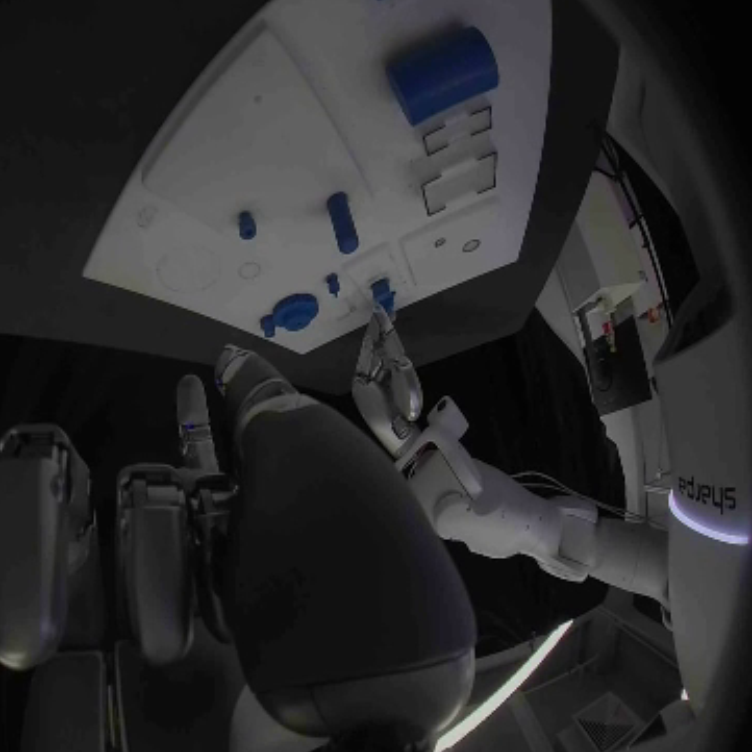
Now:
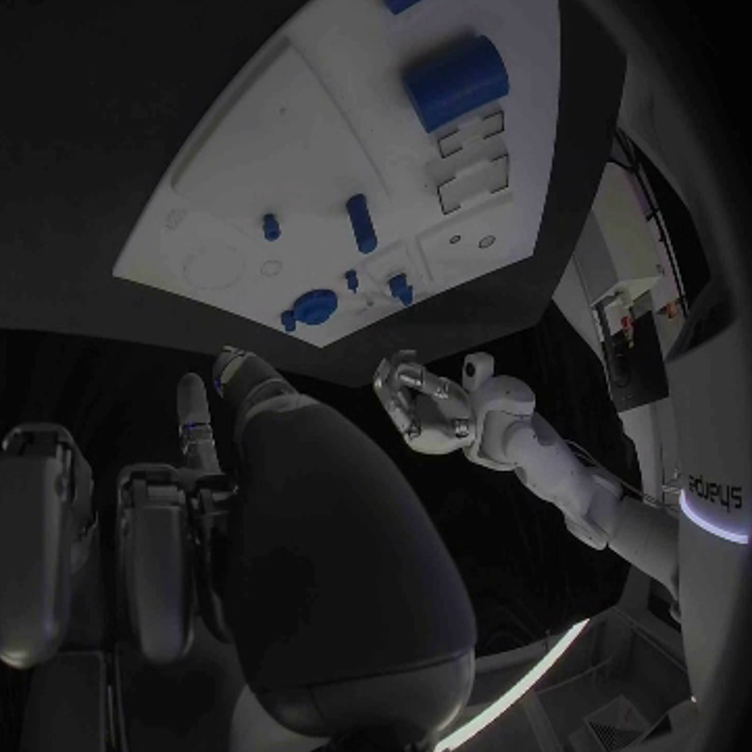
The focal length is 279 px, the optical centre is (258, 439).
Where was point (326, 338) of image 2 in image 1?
[306, 344]
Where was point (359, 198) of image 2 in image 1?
[340, 196]
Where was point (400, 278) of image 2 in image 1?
[383, 282]
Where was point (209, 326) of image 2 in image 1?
[186, 331]
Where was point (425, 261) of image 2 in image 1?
[409, 265]
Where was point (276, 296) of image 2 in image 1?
[254, 300]
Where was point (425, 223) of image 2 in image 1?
[409, 225]
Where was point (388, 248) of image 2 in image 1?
[370, 251]
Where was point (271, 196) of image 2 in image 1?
[248, 193]
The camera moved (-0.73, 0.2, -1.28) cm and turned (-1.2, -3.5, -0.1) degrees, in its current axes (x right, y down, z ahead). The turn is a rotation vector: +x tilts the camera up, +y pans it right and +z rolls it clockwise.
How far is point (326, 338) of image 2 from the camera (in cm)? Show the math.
Same point in image 1: (306, 344)
Lens distortion: too large to triangulate
Depth ≈ 48.4 cm
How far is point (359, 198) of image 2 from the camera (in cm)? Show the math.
Same point in image 1: (340, 196)
Lens distortion: too large to triangulate
Depth ≈ 18.2 cm
